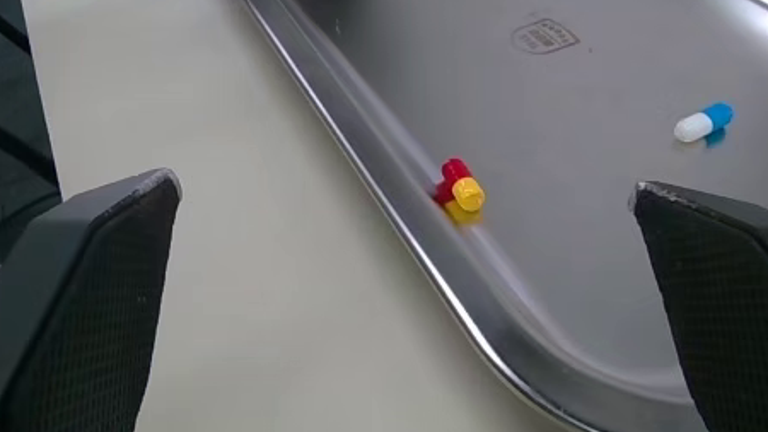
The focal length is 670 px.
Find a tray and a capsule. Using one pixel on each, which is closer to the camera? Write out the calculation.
Tray: pixel (514, 2), depth ≈ 27.2 cm
Capsule: pixel (695, 127), depth ≈ 20.0 cm
Comparison: 20.0 < 27.2
Answer: capsule
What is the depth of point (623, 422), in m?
0.119
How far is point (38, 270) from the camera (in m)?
0.067
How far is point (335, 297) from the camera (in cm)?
17.6
